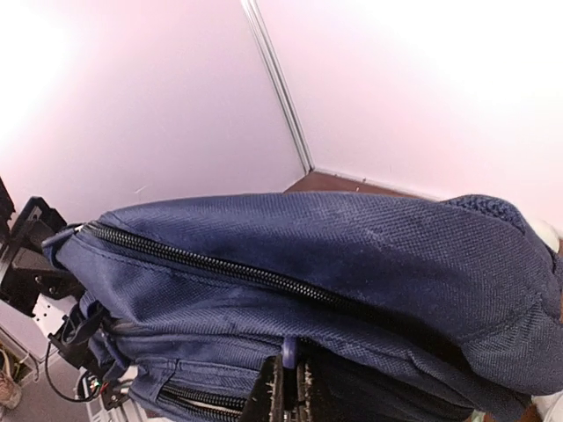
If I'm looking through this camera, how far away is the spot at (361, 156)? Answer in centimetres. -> Looking through the camera, the spot at (361, 156) is about 75.5 centimetres away.
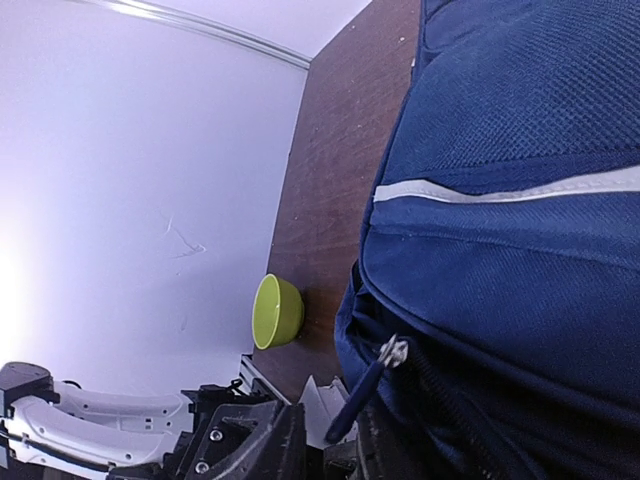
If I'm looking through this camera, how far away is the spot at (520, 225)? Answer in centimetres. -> Looking through the camera, the spot at (520, 225) is about 10.3 centimetres away.
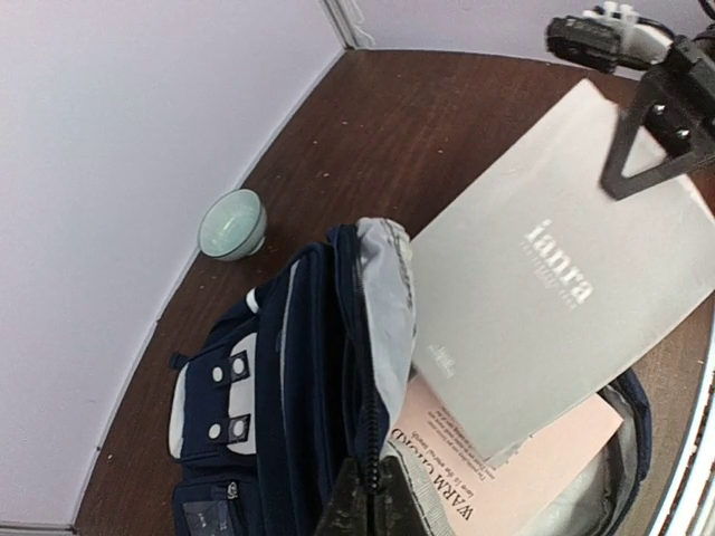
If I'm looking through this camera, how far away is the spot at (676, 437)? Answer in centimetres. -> Looking through the camera, the spot at (676, 437) is about 25.4 centimetres away.
